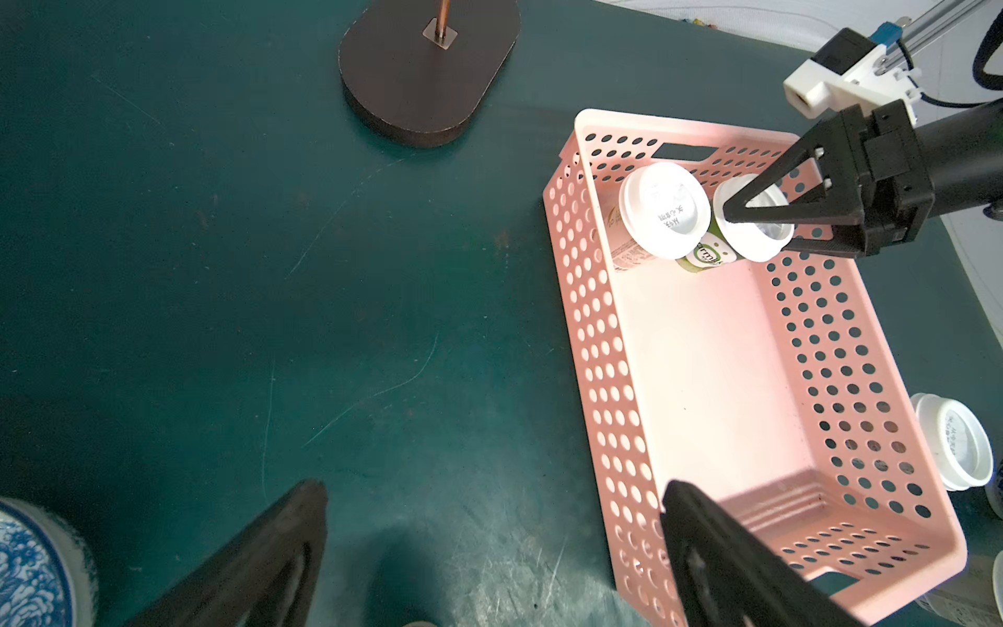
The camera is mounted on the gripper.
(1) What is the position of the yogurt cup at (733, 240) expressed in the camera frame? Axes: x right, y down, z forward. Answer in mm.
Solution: 192, -48, 284
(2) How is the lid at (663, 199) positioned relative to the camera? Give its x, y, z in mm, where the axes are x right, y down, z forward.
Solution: 128, -74, 268
